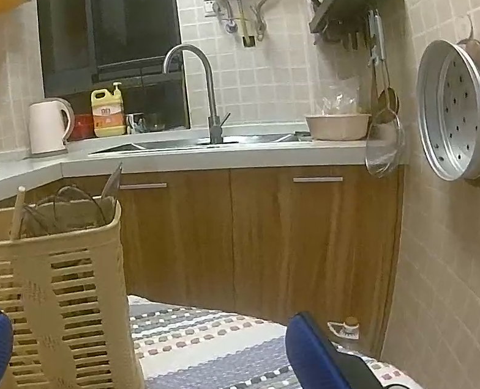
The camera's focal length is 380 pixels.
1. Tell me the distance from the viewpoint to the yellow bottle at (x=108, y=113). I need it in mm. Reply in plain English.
Looks like 1649 mm.
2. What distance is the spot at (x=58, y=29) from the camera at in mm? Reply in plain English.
Depth: 1608 mm.
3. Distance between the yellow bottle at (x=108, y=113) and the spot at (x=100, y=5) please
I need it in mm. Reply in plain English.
That's roughly 555 mm.
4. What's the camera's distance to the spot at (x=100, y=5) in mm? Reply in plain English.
Roughly 1576 mm.
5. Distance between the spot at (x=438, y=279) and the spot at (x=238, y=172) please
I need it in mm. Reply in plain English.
It's about 611 mm.
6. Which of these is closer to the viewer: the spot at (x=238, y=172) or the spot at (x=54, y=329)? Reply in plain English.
the spot at (x=54, y=329)
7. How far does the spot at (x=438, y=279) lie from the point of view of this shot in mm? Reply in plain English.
Its depth is about 811 mm.
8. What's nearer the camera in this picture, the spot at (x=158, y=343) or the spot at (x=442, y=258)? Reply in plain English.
Pretty sure it's the spot at (x=158, y=343).
